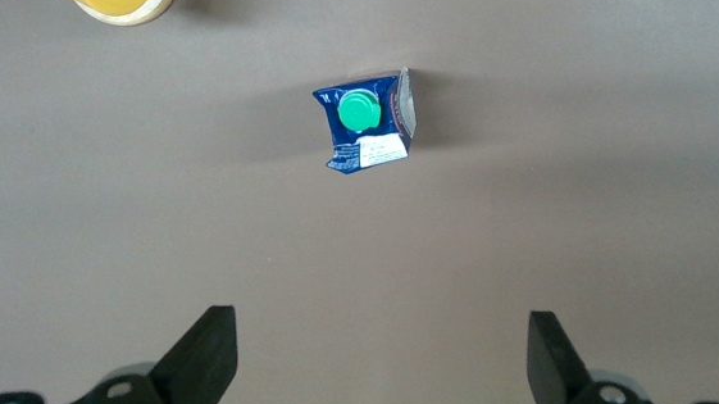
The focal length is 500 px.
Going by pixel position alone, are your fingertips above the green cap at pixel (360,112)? No.
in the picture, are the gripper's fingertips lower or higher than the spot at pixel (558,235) The gripper's fingertips are lower in the picture.
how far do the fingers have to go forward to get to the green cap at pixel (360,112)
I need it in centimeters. 23.5 cm forward.
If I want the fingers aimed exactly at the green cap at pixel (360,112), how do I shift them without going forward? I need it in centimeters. 3.2 cm left and 7.2 cm up, roughly.
